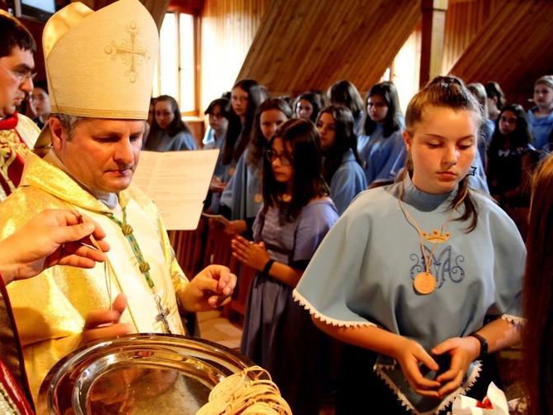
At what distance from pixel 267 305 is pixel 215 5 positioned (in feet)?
31.5

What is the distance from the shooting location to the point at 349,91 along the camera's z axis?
5971mm

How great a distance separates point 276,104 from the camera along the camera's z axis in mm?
4371

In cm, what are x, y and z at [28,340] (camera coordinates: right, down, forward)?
(-60, 32, 136)

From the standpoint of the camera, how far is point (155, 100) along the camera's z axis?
6.90 m

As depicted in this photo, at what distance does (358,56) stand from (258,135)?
22.0ft

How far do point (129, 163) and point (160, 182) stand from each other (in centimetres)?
158

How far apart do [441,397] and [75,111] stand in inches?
55.1

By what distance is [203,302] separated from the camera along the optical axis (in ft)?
5.63

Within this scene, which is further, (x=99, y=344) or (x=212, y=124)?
(x=212, y=124)

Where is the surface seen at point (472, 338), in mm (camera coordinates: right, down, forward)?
(625, 419, 1803)

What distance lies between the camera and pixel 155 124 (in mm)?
6756

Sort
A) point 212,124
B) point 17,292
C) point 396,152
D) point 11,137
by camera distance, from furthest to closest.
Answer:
1. point 212,124
2. point 396,152
3. point 11,137
4. point 17,292

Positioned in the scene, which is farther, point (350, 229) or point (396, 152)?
point (396, 152)

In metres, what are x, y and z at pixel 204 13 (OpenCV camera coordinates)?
(-1.50, -4.03, 11.69)

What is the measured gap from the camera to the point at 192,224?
2731 mm

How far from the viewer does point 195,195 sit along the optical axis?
2927mm

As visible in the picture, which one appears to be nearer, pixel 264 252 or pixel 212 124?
pixel 264 252

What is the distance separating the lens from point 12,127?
2.52 metres

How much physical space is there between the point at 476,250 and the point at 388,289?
317 millimetres

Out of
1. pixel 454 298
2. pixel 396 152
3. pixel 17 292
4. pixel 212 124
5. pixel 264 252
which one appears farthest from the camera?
pixel 212 124

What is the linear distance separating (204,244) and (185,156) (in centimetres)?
229

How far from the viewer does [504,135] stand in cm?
631
